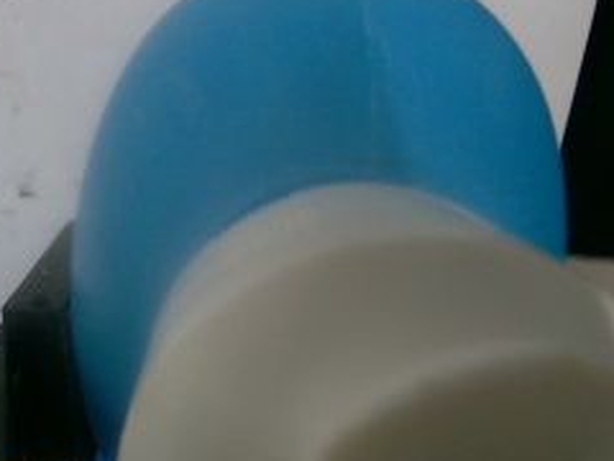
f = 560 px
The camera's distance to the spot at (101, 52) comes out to 9.1 inches.
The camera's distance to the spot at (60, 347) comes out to 3.3 inches.
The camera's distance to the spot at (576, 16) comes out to 10.5 inches.
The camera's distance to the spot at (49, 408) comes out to 3.3 inches.
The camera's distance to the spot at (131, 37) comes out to 9.1 inches.
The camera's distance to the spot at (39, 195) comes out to 9.7 inches.
